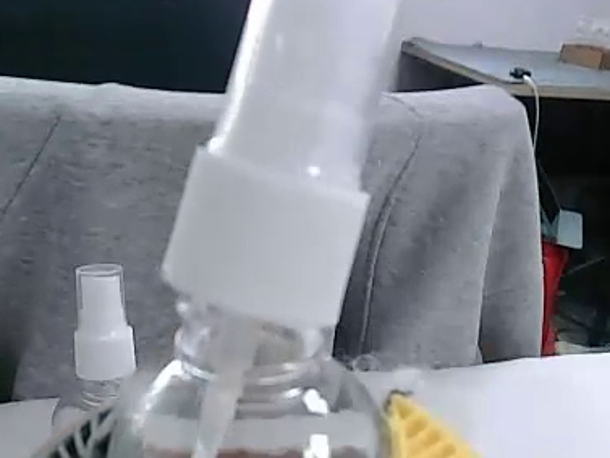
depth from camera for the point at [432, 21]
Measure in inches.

~111.8 in

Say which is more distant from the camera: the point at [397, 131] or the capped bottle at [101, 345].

the point at [397, 131]

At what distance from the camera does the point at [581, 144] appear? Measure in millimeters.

~2301 mm

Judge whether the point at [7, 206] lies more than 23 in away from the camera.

no

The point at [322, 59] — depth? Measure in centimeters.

~9.0 cm

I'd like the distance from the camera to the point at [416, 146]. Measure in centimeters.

~46.6 cm

